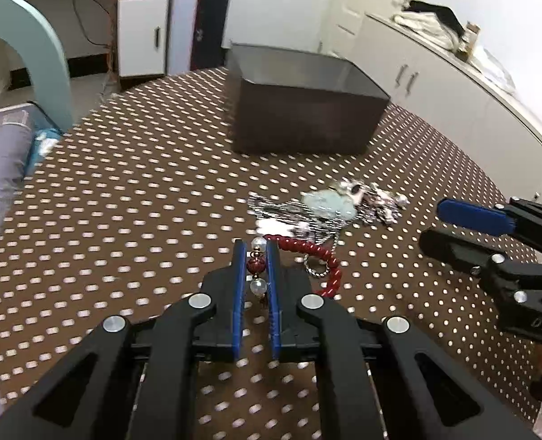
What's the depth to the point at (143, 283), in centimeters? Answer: Estimated at 14.3 cm.
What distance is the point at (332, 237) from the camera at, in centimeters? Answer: The point at (332, 237) sits about 19.4 cm away.
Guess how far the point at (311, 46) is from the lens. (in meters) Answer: Somewhere near 2.126 m.
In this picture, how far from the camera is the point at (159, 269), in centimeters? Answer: Approximately 15.0 cm.
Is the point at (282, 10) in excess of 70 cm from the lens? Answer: Yes.
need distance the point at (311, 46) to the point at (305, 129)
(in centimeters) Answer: About 242.9 cm, straight-line.
